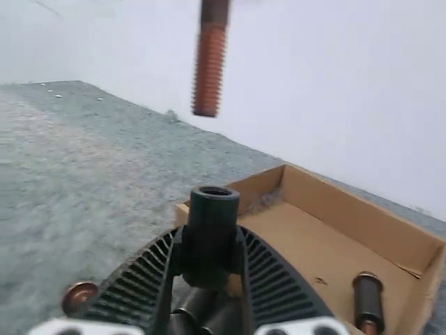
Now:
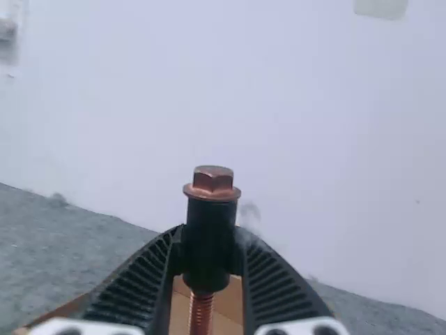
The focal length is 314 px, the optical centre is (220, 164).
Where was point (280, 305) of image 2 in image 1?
on the gripper
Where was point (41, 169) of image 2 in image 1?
[157, 87]
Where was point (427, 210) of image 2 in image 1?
out of view
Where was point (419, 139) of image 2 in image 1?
out of view
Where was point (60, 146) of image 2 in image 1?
[174, 66]
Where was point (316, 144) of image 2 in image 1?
out of view
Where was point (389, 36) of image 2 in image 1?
out of view
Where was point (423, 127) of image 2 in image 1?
out of view
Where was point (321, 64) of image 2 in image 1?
out of view
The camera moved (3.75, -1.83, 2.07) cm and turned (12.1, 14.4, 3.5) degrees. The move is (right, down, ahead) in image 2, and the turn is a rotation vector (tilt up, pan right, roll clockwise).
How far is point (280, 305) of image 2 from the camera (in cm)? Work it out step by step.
Match in image 1: it moves with the camera, so can't triangulate
Estimated depth ≈ 8.3 cm
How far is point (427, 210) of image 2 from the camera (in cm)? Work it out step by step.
Match in image 1: out of view, so can't triangulate
Estimated depth ≈ 40.3 cm
